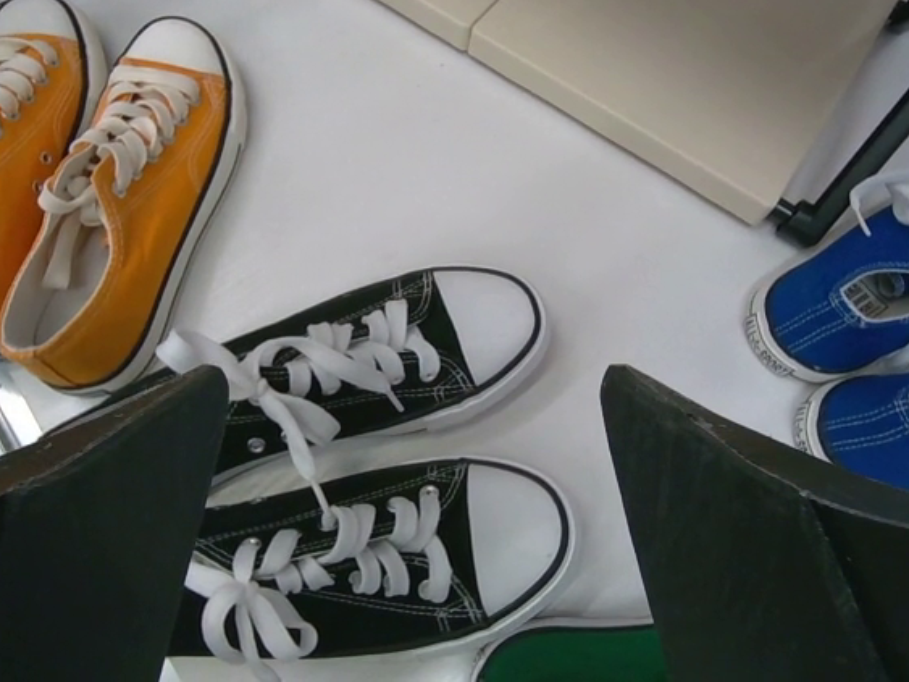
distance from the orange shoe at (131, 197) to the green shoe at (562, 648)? 309 millimetres
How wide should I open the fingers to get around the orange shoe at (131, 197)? 81 millimetres
